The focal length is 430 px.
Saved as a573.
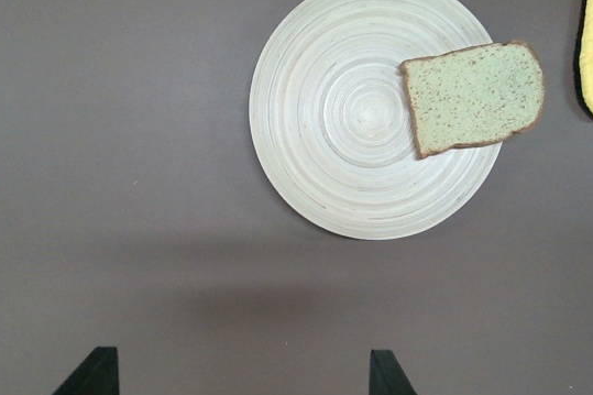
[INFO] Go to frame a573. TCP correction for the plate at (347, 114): 10 cm right, 13 cm up
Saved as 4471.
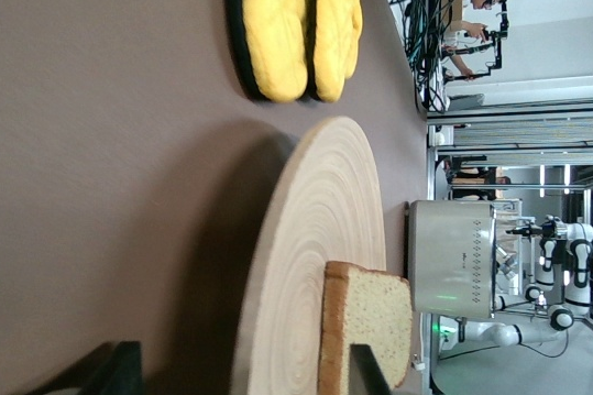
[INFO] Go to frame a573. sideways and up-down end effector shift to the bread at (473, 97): 24 cm right, 15 cm up
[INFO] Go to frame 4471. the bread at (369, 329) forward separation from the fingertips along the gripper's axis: 15 cm
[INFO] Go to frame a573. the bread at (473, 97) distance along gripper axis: 33 cm
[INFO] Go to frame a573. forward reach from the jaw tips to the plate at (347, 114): 37 cm
